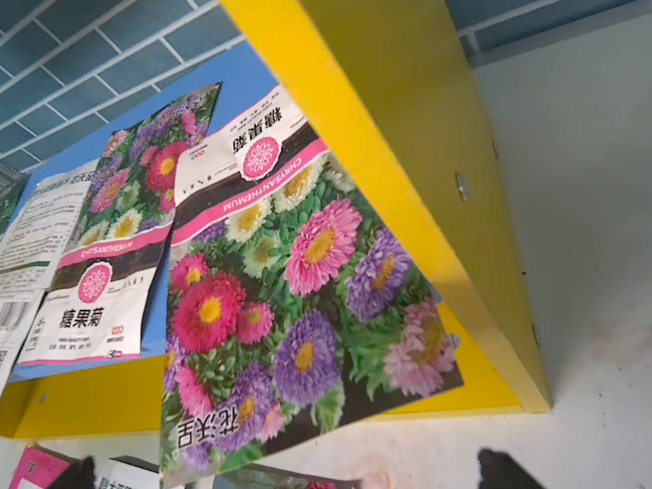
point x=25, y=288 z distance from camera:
11.6 inches
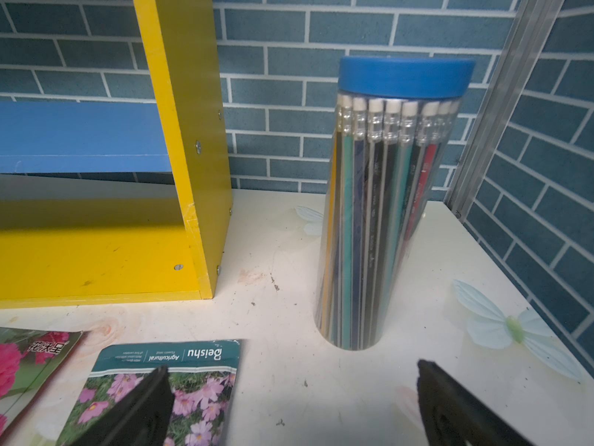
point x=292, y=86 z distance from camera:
16.6 inches
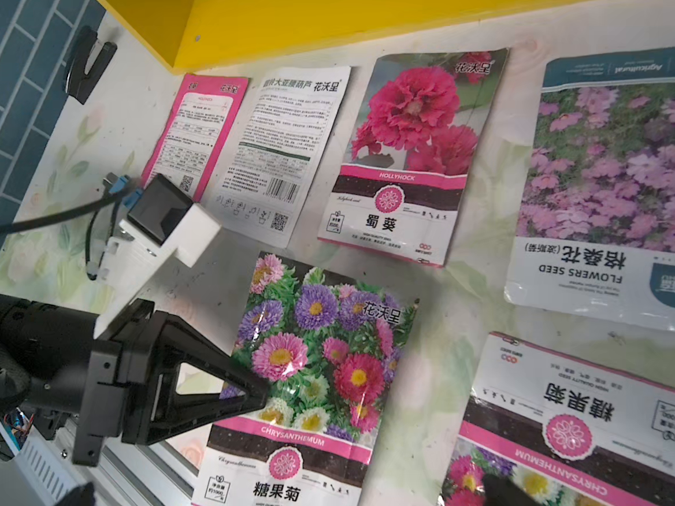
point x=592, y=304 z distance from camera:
10.5 inches
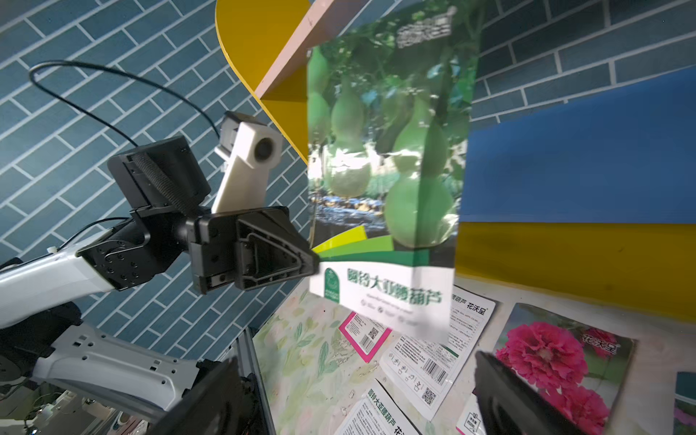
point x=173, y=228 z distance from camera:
10.4 inches
